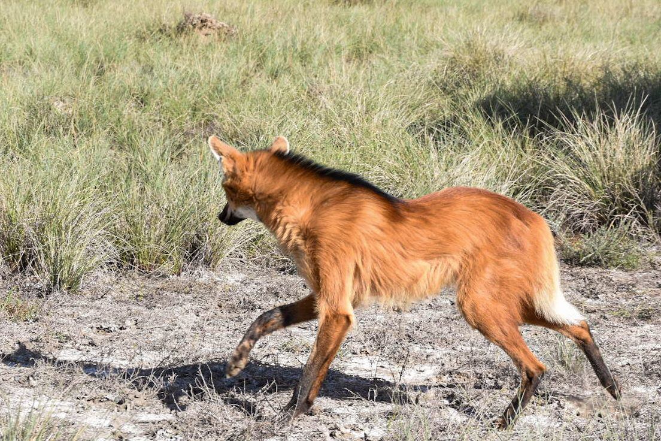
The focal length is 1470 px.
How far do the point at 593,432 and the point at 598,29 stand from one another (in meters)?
17.8

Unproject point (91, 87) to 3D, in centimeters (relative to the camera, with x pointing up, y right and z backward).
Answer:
(126, -227, -1390)

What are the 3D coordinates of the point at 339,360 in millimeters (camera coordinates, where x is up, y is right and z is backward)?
(-728, 48, -7633)

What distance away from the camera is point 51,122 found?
1286cm

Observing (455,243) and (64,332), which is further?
(64,332)

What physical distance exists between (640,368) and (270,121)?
613 cm

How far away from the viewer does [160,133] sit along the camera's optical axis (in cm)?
1205

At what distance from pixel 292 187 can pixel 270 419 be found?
3.31 feet

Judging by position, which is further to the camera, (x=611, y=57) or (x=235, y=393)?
(x=611, y=57)

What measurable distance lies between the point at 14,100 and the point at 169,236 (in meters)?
3.65

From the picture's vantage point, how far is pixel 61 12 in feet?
67.7

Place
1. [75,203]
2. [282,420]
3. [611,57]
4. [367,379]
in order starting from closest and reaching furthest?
[282,420], [367,379], [75,203], [611,57]

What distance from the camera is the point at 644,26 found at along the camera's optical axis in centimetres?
2450

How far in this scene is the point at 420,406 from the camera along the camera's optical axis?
609 centimetres

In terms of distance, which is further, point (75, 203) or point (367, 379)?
point (75, 203)

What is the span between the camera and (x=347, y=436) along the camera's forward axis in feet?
20.0

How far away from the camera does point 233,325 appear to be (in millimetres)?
8453

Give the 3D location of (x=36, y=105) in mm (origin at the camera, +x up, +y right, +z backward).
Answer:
(1032, -2643, -13195)

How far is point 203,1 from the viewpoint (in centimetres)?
2300

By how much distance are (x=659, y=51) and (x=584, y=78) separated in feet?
9.91

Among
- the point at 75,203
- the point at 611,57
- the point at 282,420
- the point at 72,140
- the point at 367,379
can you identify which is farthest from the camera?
the point at 611,57

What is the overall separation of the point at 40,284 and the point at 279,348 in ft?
6.02

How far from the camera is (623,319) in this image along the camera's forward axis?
8.73 meters
